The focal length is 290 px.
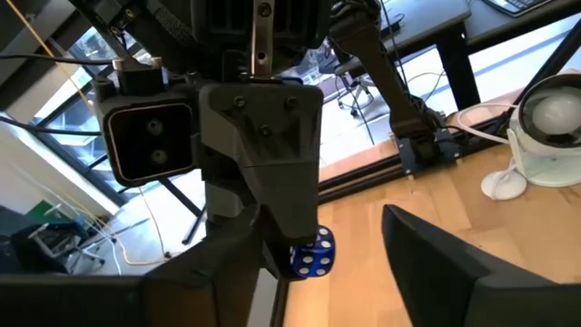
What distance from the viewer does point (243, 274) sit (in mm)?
79

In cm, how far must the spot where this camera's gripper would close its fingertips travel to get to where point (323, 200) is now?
69.7

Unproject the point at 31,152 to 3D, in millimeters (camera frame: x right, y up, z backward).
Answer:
(-3275, 183, -3640)

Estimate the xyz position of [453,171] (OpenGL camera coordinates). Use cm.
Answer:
(35.2, -1.0, -64.1)

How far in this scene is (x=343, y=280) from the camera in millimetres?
583

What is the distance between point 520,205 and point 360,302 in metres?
0.33

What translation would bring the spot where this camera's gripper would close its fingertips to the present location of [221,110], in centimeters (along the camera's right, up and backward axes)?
(-4.4, 4.6, -3.2)

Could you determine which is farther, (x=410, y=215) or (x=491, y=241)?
(x=491, y=241)

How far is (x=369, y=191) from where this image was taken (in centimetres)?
73.9

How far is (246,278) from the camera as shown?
3.20 inches

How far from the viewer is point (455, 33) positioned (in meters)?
0.89

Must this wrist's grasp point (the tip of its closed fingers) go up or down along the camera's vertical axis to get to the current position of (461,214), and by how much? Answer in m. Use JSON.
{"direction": "down", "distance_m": 0.072}

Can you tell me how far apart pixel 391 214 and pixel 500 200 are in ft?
1.82

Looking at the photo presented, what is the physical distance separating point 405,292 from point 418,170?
0.64 meters

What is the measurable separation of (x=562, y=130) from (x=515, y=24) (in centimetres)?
55.6

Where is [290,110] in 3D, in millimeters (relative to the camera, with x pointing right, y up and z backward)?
(-1, 28, -146)

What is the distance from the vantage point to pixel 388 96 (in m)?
0.58

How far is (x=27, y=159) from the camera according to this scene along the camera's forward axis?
3.62m

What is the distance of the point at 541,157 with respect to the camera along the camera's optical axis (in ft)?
1.65

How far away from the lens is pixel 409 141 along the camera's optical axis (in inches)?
27.22

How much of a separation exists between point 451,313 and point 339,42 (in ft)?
1.72

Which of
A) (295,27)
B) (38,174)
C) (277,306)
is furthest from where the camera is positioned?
(38,174)

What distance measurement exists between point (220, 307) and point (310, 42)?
0.13 metres

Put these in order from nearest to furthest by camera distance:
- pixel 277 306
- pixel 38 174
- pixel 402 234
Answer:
pixel 402 234
pixel 277 306
pixel 38 174

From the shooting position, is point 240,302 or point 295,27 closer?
point 240,302

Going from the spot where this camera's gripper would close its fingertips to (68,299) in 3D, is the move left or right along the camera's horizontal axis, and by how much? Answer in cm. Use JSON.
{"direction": "left", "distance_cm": 3.9}
